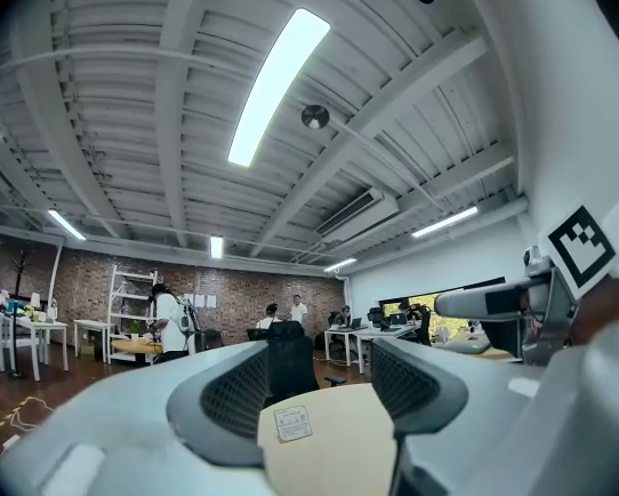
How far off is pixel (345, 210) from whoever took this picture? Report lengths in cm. It's 259.9cm away.
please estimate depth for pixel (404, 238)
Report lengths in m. The camera is 4.018m from pixel (404, 238).
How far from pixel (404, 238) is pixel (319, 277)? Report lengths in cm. I get 287.3cm.
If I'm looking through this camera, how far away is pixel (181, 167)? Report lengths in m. It's about 1.829m away.
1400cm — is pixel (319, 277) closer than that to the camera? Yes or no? yes
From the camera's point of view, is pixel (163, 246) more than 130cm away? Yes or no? yes
